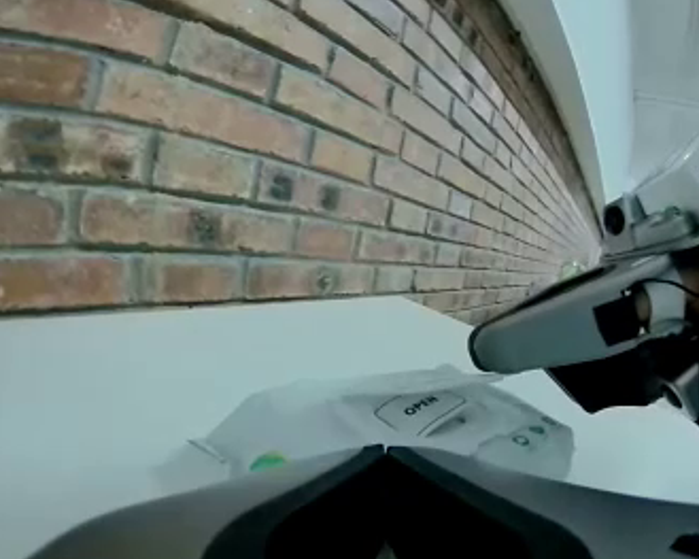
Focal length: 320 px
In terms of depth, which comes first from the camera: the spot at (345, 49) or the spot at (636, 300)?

The spot at (636, 300).

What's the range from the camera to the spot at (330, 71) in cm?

38.8 cm.

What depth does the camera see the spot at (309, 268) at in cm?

46.3 cm.

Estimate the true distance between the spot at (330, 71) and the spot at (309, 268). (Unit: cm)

27.3 cm.

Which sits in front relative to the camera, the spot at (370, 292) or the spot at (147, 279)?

The spot at (147, 279).

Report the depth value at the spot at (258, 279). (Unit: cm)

41.1 cm.

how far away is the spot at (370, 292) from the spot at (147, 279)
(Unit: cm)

36.2 cm.

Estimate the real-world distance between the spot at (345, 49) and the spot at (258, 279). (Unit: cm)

33.1 cm.

